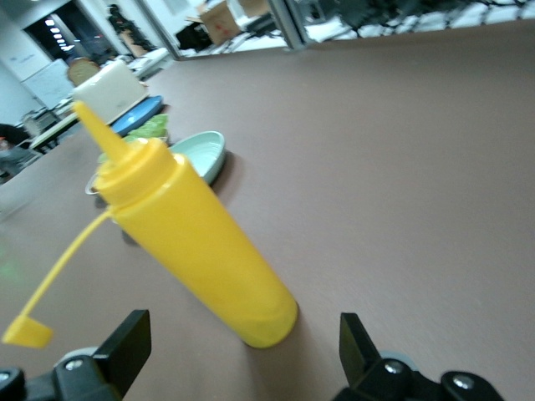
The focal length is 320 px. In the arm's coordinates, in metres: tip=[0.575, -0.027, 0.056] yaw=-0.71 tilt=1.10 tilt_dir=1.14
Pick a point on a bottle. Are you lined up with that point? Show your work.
Bottle: pixel (196, 242)
Going straight down, the gripper lands at: (299, 367)
Error right in the image ≈ -0.005 m
Error up in the image ≈ 0.020 m
Image right, in the arm's axes = (cos(yaw), sin(yaw)) = (cos(-0.71), sin(-0.71)) = (0.758, -0.652)
Image up, in the arm's axes = (-sin(yaw), cos(yaw)) = (0.652, 0.758)
Move = error right * image right + error up * image up = -0.005 * (0.758, -0.652) + 0.020 * (0.652, 0.758) = (0.009, 0.018) m
Target = tip + move = (0.575, -0.027) + (0.009, 0.018) = (0.584, -0.009) m
Length of the move = sqrt(0.009^2 + 0.018^2) = 0.02012 m
Lined up (within 0.02 m)? 0.02012 >= 0.02, so no
